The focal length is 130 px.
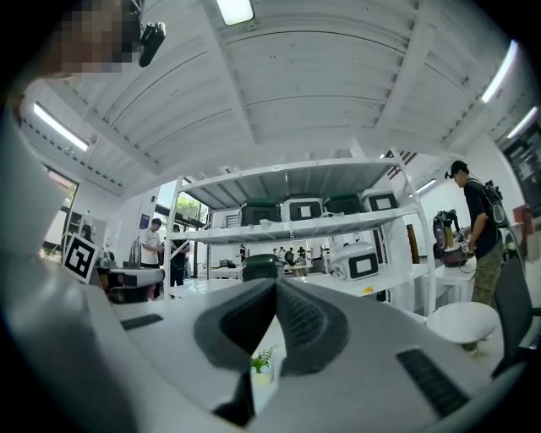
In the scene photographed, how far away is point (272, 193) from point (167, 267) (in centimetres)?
114.6

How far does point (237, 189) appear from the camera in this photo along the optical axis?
1150mm

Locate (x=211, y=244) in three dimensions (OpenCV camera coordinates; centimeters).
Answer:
(-73.9, 35.4, 141.0)

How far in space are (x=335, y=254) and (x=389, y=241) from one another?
2.474ft

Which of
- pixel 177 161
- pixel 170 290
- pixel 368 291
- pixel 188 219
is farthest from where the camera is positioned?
pixel 188 219

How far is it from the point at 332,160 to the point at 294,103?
1.087 m

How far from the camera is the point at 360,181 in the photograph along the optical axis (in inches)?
43.72

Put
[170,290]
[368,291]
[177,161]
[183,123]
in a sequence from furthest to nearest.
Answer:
[177,161]
[183,123]
[170,290]
[368,291]

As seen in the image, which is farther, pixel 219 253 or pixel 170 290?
pixel 219 253

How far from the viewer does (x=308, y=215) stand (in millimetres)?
900

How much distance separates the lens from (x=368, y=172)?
3.202 feet

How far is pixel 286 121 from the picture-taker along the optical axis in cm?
151.2

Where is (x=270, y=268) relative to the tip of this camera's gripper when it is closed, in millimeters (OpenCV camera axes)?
(-14, 334, 776)

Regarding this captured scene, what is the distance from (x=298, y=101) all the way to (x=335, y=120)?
0.618 m

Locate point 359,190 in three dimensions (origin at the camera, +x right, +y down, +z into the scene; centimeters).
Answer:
(98.9, -28.1, 129.8)

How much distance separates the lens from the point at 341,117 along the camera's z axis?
4.626 feet

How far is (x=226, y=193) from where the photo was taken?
46.65 inches

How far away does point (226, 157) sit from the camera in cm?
176.2

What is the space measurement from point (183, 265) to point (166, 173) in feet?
6.004

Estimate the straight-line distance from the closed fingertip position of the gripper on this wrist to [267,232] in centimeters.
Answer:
64.8

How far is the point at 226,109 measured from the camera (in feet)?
4.180

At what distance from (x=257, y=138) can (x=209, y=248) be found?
165.0 centimetres

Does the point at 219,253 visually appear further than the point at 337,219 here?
Yes

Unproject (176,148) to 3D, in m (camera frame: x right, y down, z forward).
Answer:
(-1.637, -1.119, 1.688)

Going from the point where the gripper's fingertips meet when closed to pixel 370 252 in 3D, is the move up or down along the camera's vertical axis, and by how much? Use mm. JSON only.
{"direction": "down", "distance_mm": 217}

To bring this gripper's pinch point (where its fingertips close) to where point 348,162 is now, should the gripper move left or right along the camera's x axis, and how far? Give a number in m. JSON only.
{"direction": "right", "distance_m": 0.549}

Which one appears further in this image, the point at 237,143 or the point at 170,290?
the point at 237,143
